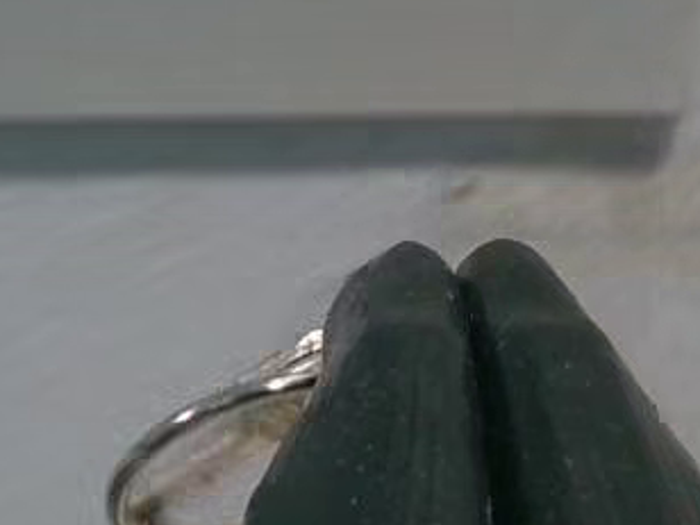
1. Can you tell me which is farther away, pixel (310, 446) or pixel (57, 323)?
pixel (57, 323)
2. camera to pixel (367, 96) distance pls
13.7 centimeters
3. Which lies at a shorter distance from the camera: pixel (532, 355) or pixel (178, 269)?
pixel (532, 355)
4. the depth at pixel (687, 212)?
14.7 centimeters
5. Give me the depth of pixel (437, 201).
14.6 centimeters
